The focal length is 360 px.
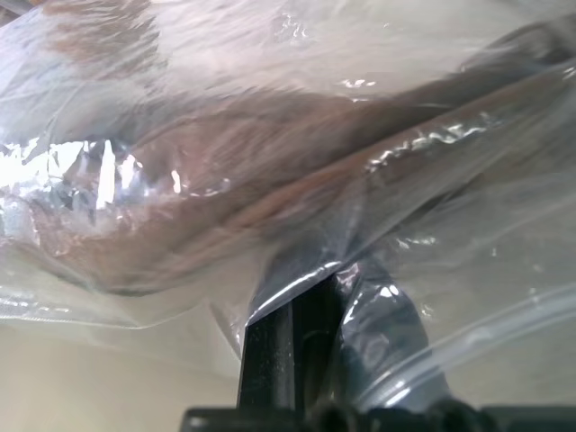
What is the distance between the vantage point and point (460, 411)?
0.061 m

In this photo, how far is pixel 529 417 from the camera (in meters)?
0.060

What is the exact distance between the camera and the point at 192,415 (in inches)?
2.35

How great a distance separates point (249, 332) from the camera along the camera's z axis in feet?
0.229
